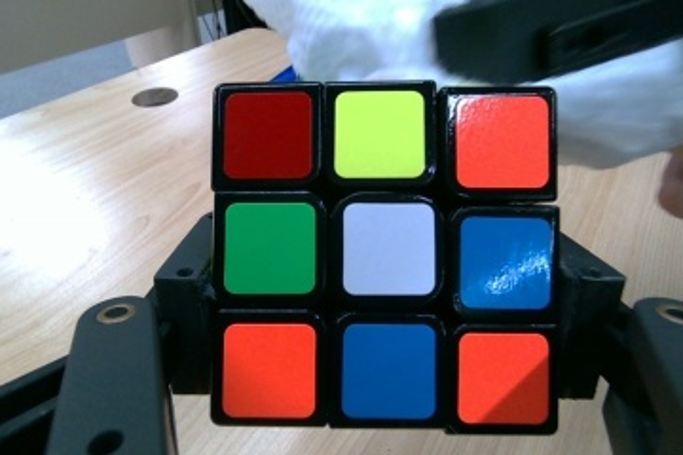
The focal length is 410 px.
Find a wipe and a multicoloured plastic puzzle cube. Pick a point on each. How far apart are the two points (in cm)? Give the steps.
Wipe: pixel (647, 90), depth ~ 8.4 cm
Multicoloured plastic puzzle cube: pixel (384, 317), depth ~ 7.4 cm
Offset across the image ~ 7.2 cm
Depth offset = 8.4 - 7.4 = 1.0 cm
Straight-line distance = sqrt(offset across the image**2 + depth offset**2) = sqrt(7.2**2 + 1.0**2) = 7.3 cm
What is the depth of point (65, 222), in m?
0.296
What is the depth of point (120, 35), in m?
1.573
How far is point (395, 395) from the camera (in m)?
0.074
